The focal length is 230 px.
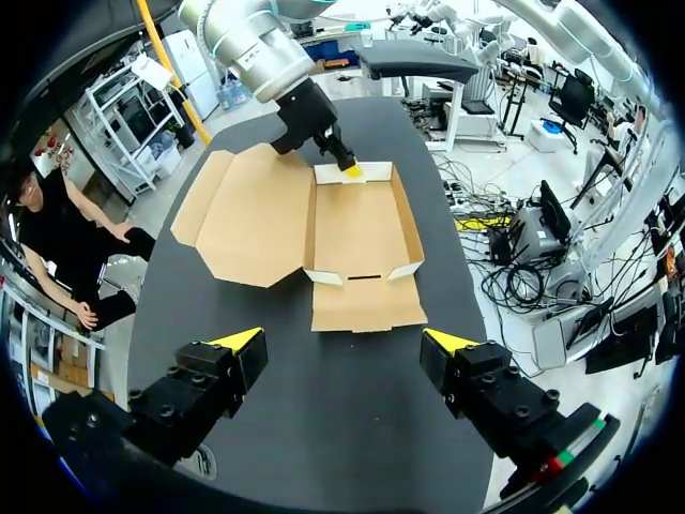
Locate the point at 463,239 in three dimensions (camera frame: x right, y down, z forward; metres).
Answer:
(0.628, -0.061, 1.073)

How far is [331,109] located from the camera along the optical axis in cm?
26.8

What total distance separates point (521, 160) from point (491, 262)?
52.25 inches

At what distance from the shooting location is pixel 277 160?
0.331 meters

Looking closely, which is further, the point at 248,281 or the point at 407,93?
the point at 407,93

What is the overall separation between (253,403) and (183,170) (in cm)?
289.5

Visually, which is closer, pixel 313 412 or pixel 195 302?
pixel 313 412

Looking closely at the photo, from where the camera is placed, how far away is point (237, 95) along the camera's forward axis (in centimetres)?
267.8

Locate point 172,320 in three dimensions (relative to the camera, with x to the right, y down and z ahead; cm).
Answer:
(-32.5, 13.2, 32.3)

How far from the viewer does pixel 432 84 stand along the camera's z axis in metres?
1.631

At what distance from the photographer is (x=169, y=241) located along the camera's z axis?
42.8 cm

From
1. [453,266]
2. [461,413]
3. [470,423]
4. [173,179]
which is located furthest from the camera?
[173,179]

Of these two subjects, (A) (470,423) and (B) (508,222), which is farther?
(B) (508,222)

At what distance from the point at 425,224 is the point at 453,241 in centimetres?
5.4

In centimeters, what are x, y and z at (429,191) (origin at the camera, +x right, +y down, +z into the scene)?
(15.6, -11.0, 38.5)

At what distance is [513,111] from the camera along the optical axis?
1.790 meters

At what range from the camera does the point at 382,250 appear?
13.13 inches

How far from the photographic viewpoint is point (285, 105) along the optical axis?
0.255 metres

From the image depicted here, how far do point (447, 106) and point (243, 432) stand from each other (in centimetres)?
208.5

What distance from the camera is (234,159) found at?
0.294 metres

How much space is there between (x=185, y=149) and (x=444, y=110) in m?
3.361

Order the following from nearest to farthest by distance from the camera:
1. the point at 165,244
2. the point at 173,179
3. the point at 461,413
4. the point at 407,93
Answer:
the point at 461,413, the point at 165,244, the point at 407,93, the point at 173,179

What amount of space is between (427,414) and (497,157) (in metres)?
2.001
